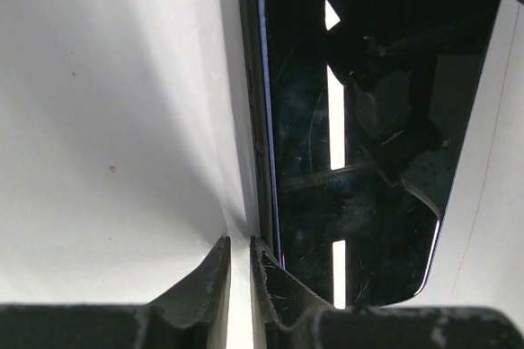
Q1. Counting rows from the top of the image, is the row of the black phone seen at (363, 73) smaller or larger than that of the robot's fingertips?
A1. The row number is smaller for the black phone seen at (363, 73).

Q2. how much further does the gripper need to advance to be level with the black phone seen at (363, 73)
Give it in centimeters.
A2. It's 2.5 cm.

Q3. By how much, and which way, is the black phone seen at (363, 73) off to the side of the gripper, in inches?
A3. Maybe 1.6 in right.

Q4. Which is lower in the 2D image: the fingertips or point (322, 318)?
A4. Point (322, 318) is lower in the 2D image.

